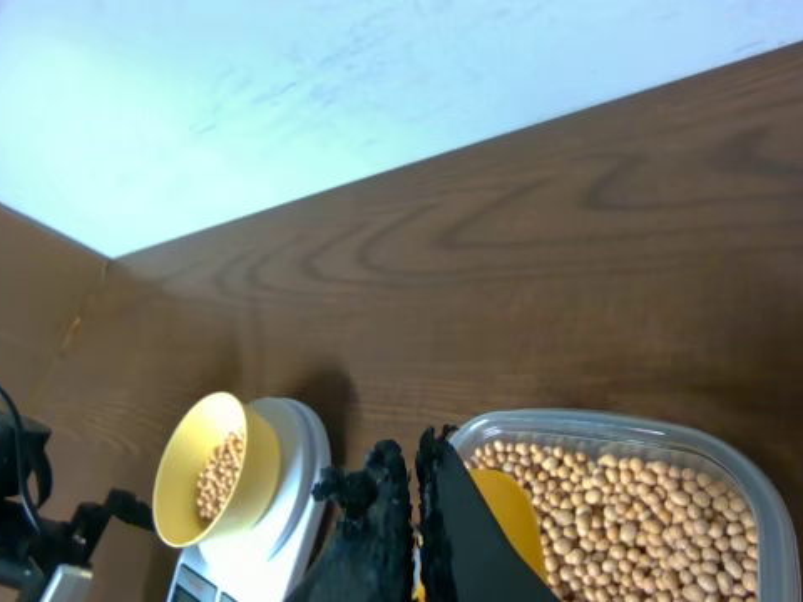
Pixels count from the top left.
the yellow-green bowl seen at column 219, row 417 lateral side relative to the gripper:
Left.
Own-frame vertical fingertip shift toward the white scale seen at column 245, row 567:
Down.
forward distance from the fingertips along the gripper's pointing direction to the yellow-green bowl seen at column 219, row 417:
0.312 m.
